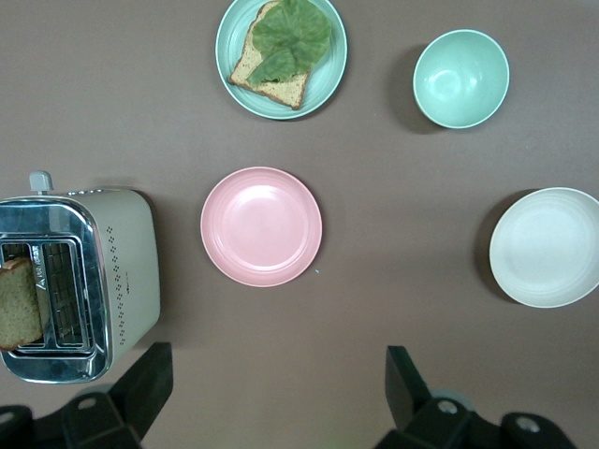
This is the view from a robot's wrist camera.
- Ranking the spot at x=548, y=236 and the brown bread slice located at x=20, y=304 by distance from the camera, which comes out farther? Reply in plain English.
- My answer is the spot at x=548, y=236.
- please estimate depth for the spot at x=192, y=417
Reply in plain English.
- 675 millimeters or so.
- Tell me if the spot at x=402, y=100 is beyond 800 millimeters from the camera. Write 1 for yes and 0 for no.
- 0
- Does the gap between the lens and the spot at x=352, y=206 exceed 400 millimeters? Write 1 for yes and 0 for no.
- 1
